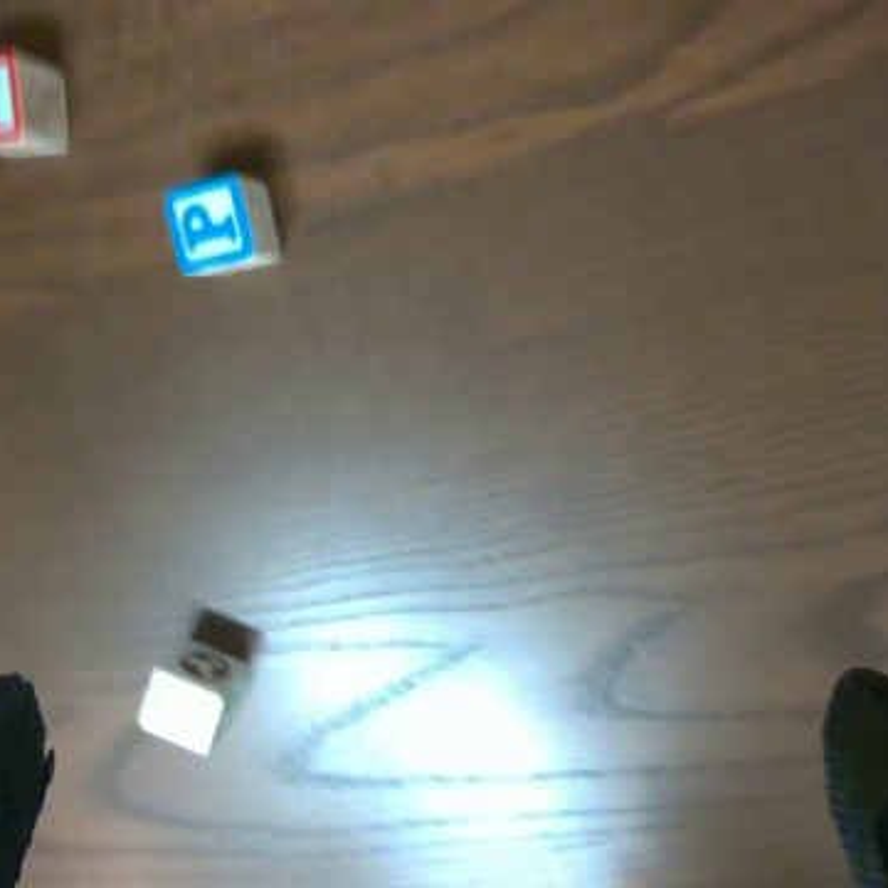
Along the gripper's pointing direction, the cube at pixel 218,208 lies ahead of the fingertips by 220 mm.
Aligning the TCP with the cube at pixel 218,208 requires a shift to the left.
